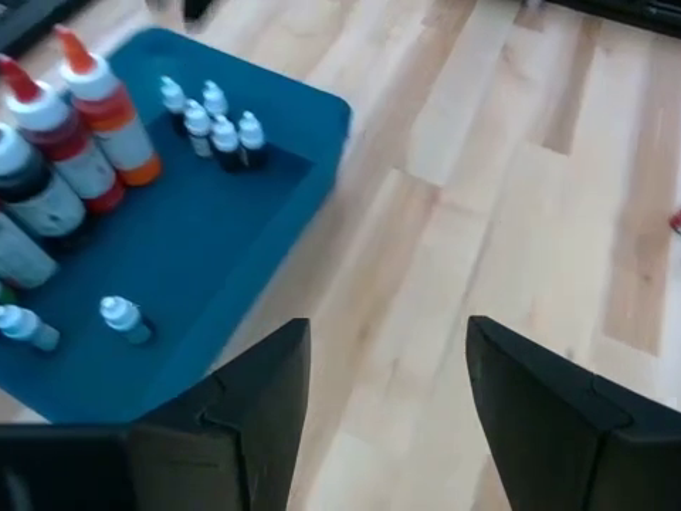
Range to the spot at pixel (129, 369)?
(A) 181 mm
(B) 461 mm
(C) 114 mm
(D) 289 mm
(D) 289 mm
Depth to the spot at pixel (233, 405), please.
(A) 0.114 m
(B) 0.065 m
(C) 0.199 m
(B) 0.065 m
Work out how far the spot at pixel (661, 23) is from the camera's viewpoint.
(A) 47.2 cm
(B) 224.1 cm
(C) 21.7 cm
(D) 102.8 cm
(A) 47.2 cm
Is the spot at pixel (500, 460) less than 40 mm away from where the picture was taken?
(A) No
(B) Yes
(A) No
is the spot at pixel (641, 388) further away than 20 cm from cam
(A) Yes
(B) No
(A) Yes
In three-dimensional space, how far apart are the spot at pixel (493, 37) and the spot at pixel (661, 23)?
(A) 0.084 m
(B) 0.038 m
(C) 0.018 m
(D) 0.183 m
(D) 0.183 m
